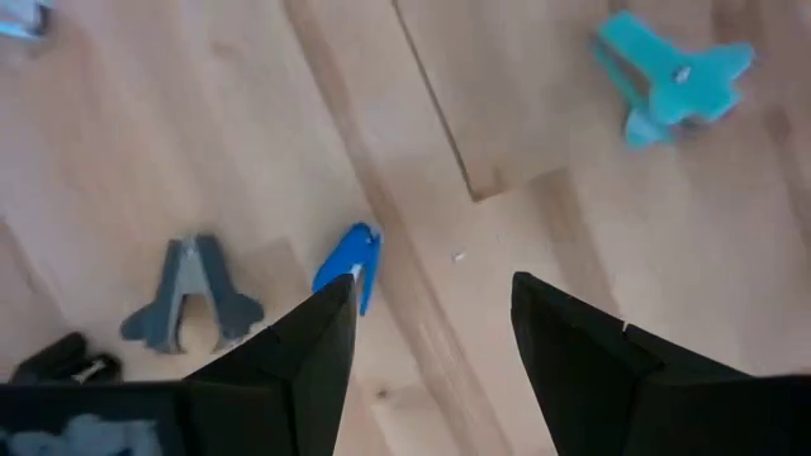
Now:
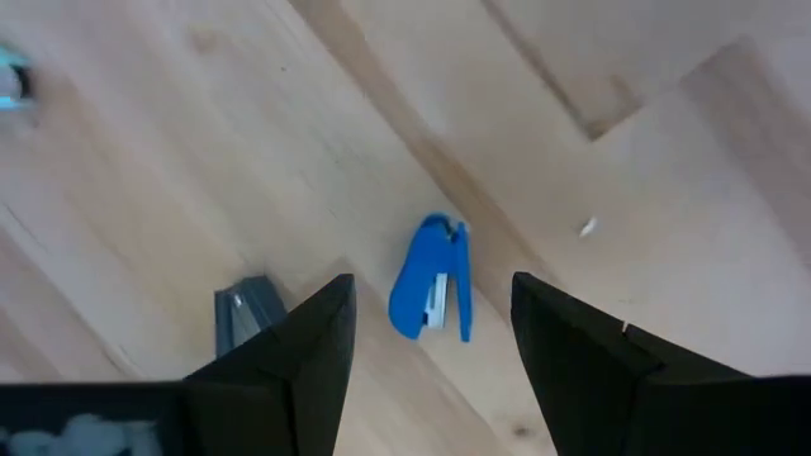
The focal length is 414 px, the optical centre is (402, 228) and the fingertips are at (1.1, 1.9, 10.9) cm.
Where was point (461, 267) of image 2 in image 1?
[372, 264]
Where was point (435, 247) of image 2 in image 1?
[357, 246]
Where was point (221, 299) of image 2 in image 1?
[172, 247]
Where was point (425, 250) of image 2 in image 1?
[349, 246]
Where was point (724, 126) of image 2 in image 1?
[548, 217]
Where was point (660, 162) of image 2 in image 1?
[510, 227]
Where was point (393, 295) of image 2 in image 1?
[318, 275]
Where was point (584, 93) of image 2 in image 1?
[476, 170]
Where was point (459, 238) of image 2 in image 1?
[375, 244]
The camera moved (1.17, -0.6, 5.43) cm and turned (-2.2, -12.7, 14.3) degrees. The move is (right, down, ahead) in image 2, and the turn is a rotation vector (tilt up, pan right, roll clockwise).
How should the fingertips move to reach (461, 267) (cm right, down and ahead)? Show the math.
Match in image 1: (372, 264)
Lens distortion: small
Without the rotation = (372, 264) rotated by (2.2, 12.7, -14.3) degrees = (471, 243)
Disparity in y = 243 - 267 = -24 px
Pixels from centre = 243 - 228 = 15 px
Depth = (focal length * move down - pixels from centre * move ahead) / disparity = (414 * (-0.6) - 15 * 5.43) / (-24) = (-248.4 - 81.45) / (-24) = -329.85 / (-24) = 13.7 cm
Right of the camera = (x - centre x) * depth / focal length = (461 - 402) * 13.7 / 414 = 2.0 cm
Down from the camera = (y - centre y) * depth / focal length = (267 - 228) * 13.7 / 414 = 1.3 cm
From the fingertips = (right, down, depth) - fingertips = (2.0, 1.3, 13.7) - (1.1, 1.9, 10.9) = (0.9, -0.6, 2.8) cm
Would closing now pinch that exact spot? no
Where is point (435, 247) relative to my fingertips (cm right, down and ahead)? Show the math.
Match in image 1: (357, 246)
Lens distortion: small
Without the rotation = (357, 246) rotated by (2.2, 12.7, -14.3) degrees = (452, 229)
Disparity in y = 229 - 247 = -18 px
Pixels from centre = 229 - 228 = 1 px
Depth = (focal length * move down - pixels from centre * move ahead) / disparity = (414 * (-0.6) - 1 * 5.43) / (-18) = (-248.4 - 5.43) / (-18) = -253.83 / (-18) = 14.1 cm
Right of the camera = (x - centre x) * depth / focal length = (435 - 402) * 14.1 / 414 = 1.1 cm
Down from the camera = (y - centre y) * depth / focal length = (247 - 228) * 14.1 / 414 = 0.6 cm
From the fingertips = (right, down, depth) - fingertips = (1.1, 0.6, 14.1) - (1.1, 1.9, 10.9) = (0.0, -1.3, 3.2) cm
Would closing now pinch that exact spot? no
